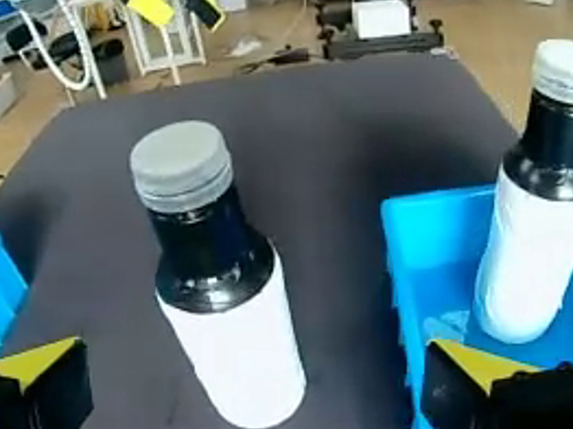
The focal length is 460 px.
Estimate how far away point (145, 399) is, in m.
0.298
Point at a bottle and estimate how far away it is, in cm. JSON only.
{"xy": [221, 292], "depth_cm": 19.9}
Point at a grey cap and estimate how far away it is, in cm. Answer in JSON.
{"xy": [182, 171], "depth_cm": 17.2}
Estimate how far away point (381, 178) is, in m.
0.466
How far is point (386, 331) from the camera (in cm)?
31.9
